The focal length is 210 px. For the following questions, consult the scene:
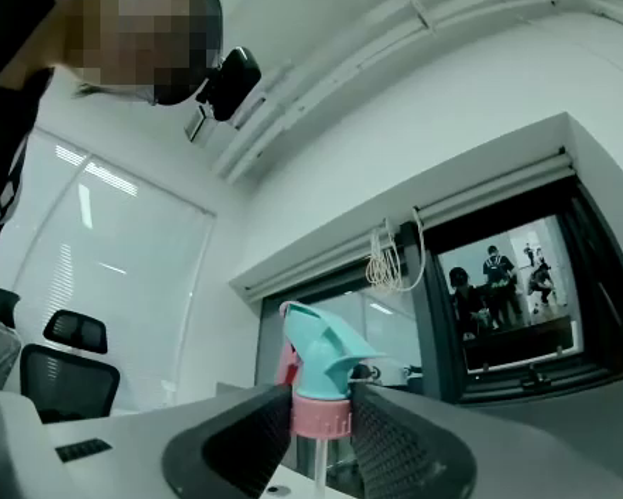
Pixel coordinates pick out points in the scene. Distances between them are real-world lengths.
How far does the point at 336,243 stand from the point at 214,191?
136.1 cm

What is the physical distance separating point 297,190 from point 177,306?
1.166m

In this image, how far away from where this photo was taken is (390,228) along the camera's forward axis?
3.106ft

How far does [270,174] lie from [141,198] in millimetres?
1130

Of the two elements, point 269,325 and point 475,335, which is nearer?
point 475,335

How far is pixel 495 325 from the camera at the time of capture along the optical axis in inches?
28.24

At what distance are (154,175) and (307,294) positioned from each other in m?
1.585

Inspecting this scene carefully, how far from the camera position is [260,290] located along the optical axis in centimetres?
156.9

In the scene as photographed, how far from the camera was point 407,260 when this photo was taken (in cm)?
88.5

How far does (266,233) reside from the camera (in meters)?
1.475

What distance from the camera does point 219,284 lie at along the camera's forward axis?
1.609m

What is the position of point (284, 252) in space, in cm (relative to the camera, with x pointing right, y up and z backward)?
(-15.6, -1.5, -123.8)

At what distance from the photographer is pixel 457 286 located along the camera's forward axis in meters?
0.879

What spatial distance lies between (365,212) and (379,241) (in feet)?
0.466

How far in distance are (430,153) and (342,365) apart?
3.020 ft

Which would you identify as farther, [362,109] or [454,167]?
[362,109]

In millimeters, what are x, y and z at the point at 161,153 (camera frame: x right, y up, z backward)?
(-1303, 875, -1635)

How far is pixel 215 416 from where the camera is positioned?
58 millimetres

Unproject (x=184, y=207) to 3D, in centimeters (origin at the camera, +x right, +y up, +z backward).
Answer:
(-105.3, 37.4, -165.7)

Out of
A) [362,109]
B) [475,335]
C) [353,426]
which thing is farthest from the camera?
[362,109]

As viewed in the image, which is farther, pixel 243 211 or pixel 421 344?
pixel 243 211

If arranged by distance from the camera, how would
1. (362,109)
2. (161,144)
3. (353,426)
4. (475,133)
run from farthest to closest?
(161,144)
(362,109)
(475,133)
(353,426)

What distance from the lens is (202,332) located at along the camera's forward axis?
4.527 feet
